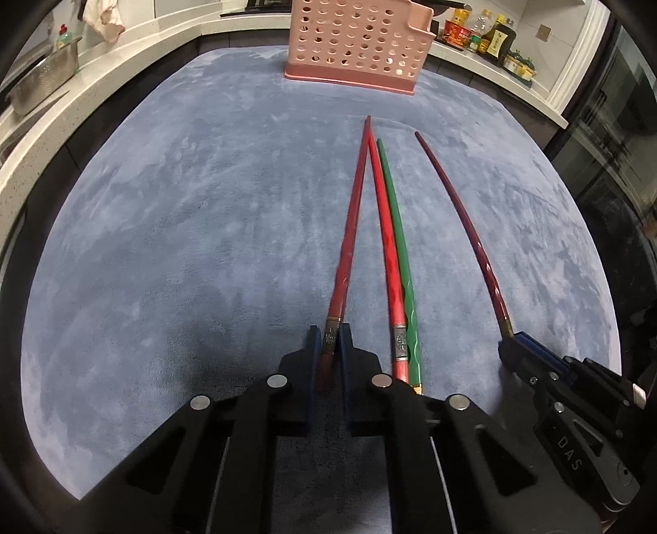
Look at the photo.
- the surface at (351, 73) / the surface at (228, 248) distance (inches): 11
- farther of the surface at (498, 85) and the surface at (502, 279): surface at (498, 85)
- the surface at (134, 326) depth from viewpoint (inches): 4
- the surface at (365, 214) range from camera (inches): 7
